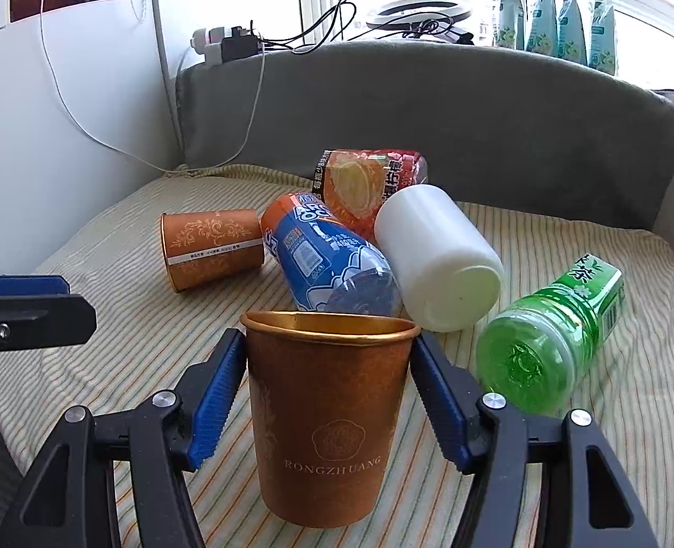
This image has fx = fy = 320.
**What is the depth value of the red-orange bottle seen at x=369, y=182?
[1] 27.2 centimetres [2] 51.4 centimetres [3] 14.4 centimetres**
[1] 27.2 centimetres

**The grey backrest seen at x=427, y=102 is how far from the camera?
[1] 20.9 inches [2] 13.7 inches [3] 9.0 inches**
[2] 13.7 inches

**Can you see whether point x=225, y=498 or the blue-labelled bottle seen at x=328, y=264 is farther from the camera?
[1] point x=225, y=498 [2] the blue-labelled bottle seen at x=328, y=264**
[2] the blue-labelled bottle seen at x=328, y=264

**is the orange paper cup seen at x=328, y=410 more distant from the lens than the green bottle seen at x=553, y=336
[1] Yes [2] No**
[2] No

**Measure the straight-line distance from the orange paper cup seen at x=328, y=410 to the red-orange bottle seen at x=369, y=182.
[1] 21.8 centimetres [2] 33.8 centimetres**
[1] 21.8 centimetres

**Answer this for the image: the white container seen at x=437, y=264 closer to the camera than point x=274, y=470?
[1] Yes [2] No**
[2] No

